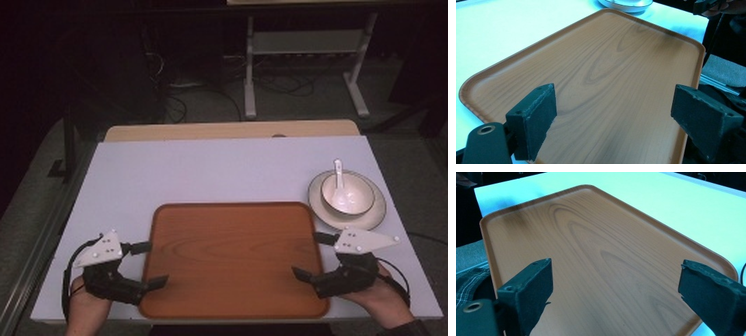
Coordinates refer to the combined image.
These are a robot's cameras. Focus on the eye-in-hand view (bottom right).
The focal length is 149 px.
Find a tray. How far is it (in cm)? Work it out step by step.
Position in the image: (593, 257)
Endpoints: (489, 260), (727, 260)
Size in pixels = 727 − 489 = 238 px
True size ≈ 33.4 cm
Distance = focal length × true size / size in pixels = 149 × 33.4 / 238 = 20.9 cm
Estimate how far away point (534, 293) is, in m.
0.071
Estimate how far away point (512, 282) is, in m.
0.066
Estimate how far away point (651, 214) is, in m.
0.298
